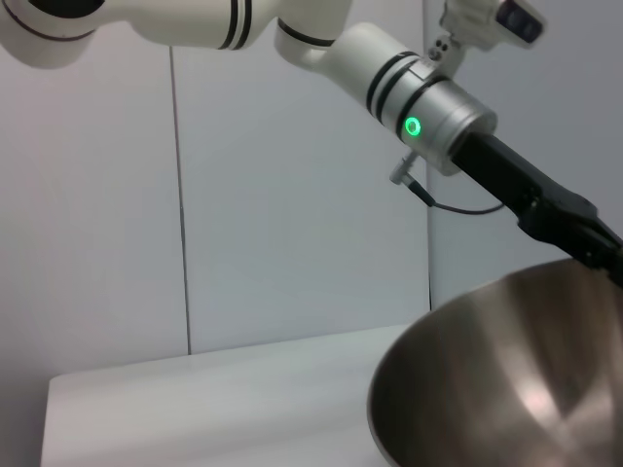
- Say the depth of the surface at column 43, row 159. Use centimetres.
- 74.0 cm
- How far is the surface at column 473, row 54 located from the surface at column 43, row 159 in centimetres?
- 60.4 cm
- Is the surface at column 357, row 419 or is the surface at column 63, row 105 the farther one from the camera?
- The surface at column 63, row 105
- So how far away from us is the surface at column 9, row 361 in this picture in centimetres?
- 73.6 cm
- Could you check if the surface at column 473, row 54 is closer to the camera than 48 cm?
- No
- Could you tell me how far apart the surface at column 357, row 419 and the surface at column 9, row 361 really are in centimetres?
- 45.6 cm
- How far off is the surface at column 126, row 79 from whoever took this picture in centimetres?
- 77.5 cm
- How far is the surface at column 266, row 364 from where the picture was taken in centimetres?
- 76.8 cm
